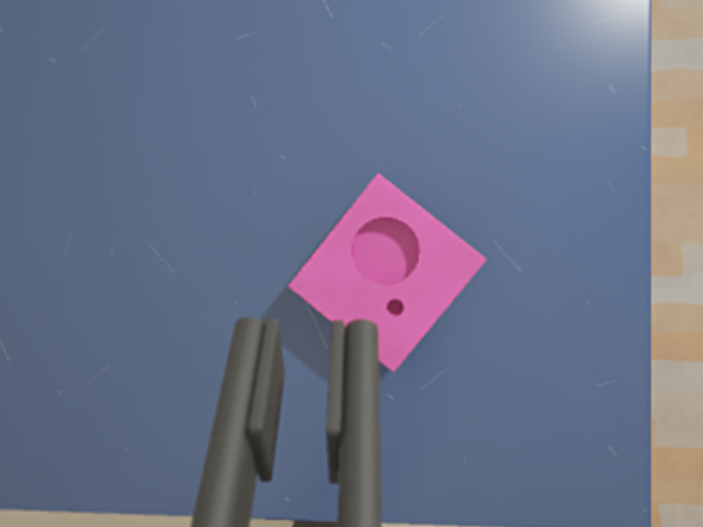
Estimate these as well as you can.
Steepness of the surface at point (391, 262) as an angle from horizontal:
0 degrees
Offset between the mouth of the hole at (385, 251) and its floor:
0.4 inches
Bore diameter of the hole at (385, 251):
1.6 inches
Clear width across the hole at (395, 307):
0.4 inches
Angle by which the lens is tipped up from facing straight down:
5 degrees
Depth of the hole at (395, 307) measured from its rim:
0.4 inches
